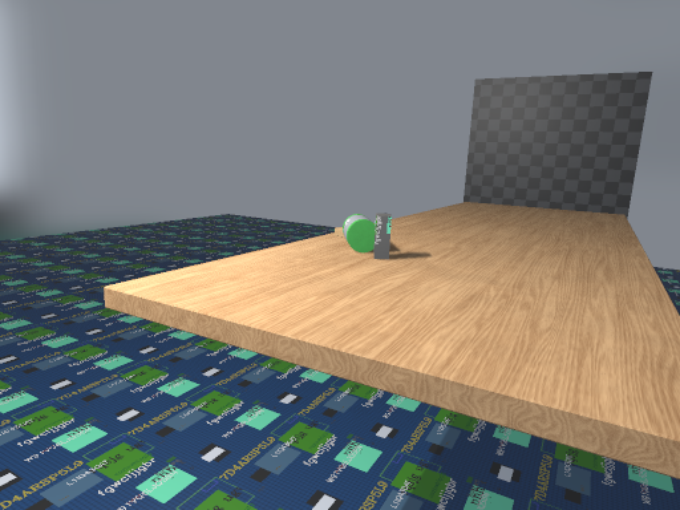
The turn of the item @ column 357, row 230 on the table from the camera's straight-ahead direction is 5 deg.
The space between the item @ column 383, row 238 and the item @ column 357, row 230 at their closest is 2.0 centimetres.
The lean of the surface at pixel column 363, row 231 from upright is 0 deg.
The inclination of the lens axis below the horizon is 12 deg.
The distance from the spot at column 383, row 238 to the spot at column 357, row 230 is 6.8 centimetres.
